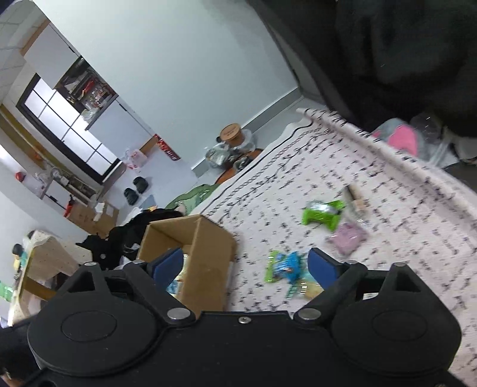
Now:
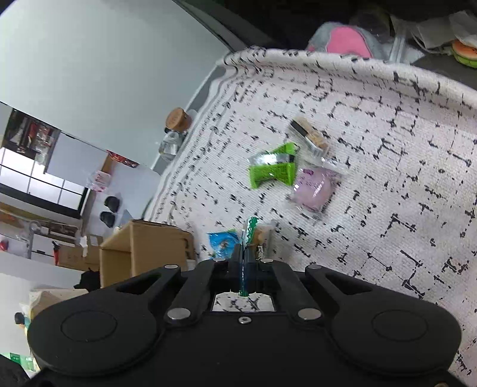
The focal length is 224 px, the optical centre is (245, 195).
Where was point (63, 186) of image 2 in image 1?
[97, 149]
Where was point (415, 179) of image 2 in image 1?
[416, 252]
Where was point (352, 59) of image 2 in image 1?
[403, 158]
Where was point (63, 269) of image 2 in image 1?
[71, 224]
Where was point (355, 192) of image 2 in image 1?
[374, 249]
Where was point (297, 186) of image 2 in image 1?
[336, 233]
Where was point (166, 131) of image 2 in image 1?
[218, 140]
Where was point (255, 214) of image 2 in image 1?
[297, 243]
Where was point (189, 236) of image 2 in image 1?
[234, 243]
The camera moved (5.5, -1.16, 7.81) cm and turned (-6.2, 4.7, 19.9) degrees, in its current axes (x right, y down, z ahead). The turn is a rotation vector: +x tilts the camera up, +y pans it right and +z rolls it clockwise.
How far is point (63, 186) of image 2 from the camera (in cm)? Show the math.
In image 1: (97, 149)
Lens distortion: too large to triangulate
Depth ≈ 227.9 cm
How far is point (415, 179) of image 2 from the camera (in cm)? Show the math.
In image 1: (416, 252)
Lens distortion: too large to triangulate
Depth ≈ 15.3 cm
